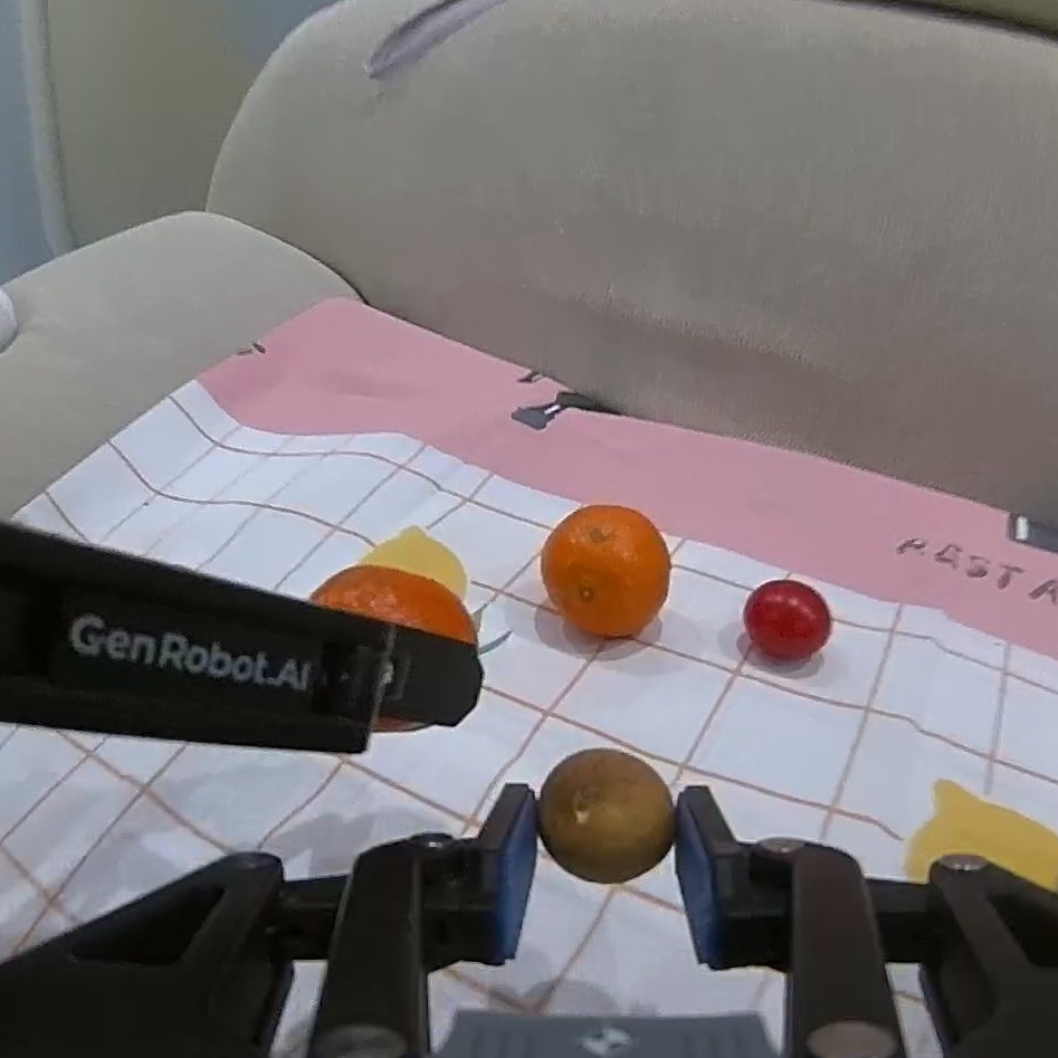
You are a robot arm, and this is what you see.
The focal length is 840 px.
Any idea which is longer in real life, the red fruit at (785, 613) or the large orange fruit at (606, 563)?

The large orange fruit.

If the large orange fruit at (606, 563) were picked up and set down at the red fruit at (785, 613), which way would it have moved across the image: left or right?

Right.

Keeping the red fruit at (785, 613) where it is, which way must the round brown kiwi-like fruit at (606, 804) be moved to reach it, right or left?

Right.

